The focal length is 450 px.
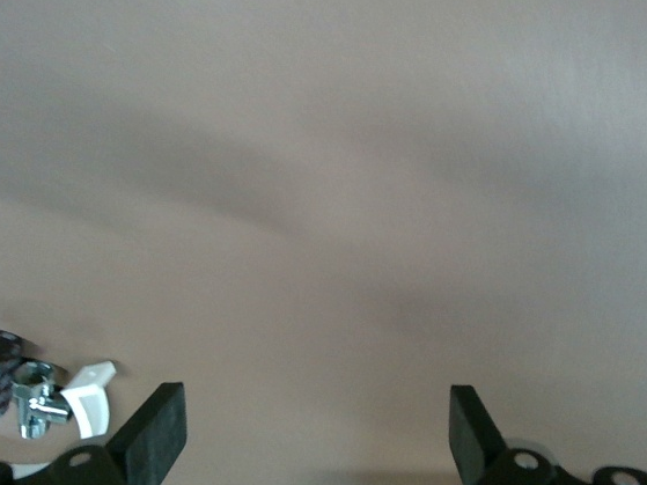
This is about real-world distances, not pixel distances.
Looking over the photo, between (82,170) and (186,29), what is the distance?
0.339ft

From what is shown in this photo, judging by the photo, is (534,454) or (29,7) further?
(29,7)

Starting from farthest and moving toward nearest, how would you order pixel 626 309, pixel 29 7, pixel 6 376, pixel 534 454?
1. pixel 6 376
2. pixel 626 309
3. pixel 29 7
4. pixel 534 454

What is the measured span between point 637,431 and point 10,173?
1.543 ft

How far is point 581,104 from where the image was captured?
23.7cm

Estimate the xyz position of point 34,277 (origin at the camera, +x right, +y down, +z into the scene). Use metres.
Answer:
(-0.188, 0.023, 0.298)

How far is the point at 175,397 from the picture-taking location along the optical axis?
0.476ft

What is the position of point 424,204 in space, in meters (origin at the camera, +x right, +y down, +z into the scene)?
(0.060, -0.023, 0.265)

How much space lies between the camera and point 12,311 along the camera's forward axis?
31.1 cm

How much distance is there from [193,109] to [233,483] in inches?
11.82

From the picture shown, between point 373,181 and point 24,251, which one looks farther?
point 24,251

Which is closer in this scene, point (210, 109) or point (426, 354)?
point (210, 109)

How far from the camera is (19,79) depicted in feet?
0.808

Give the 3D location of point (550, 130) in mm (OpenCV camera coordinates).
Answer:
(127, -63, 243)

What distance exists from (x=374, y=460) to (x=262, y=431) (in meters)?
0.093

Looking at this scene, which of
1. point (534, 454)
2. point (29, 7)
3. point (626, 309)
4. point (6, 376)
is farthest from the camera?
point (6, 376)

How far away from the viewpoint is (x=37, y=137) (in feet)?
0.850

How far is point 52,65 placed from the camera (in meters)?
0.242

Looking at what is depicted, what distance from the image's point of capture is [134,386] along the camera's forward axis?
1.096ft

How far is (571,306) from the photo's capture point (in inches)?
11.43

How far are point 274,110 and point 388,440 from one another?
260 mm

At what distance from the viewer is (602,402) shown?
0.324 meters

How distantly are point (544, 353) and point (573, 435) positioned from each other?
0.292ft
